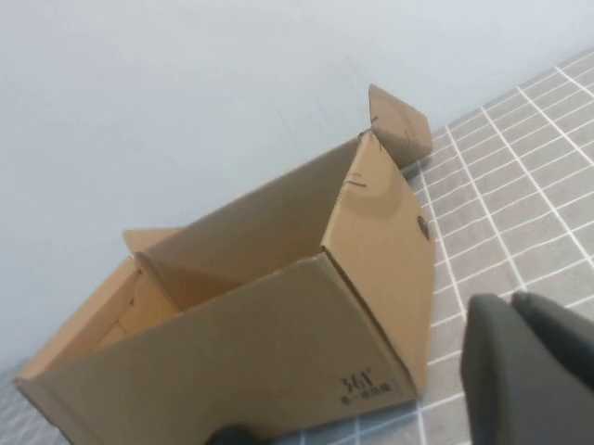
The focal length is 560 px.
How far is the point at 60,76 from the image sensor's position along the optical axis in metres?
0.751

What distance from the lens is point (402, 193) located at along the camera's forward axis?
19.45 inches

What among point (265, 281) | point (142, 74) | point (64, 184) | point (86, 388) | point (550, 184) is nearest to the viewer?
point (265, 281)

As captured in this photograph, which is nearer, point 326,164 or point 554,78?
point 326,164

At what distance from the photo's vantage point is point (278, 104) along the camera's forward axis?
0.763 metres

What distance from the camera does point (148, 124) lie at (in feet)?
2.560

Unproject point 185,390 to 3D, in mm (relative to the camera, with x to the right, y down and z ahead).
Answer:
(-80, 126, 434)

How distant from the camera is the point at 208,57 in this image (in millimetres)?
732

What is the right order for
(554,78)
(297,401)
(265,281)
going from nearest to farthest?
(265,281) → (297,401) → (554,78)

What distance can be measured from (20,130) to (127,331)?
1.247 feet

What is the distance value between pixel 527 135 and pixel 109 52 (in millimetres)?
523

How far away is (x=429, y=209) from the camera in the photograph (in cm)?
59.2

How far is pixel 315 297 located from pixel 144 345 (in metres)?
0.148

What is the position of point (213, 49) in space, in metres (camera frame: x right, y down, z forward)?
(-0.099, -0.233, 0.727)

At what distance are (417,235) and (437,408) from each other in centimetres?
15.8

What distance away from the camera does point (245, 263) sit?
24.36 inches

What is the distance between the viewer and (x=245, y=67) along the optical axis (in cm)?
73.9

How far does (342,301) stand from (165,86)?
0.515 metres

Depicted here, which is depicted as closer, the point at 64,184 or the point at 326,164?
the point at 326,164

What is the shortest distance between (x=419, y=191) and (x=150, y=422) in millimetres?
373

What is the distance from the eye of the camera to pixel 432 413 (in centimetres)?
37.4

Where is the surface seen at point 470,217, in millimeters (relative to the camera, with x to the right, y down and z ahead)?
(172, -11, 534)

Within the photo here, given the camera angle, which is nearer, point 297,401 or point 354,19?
point 297,401
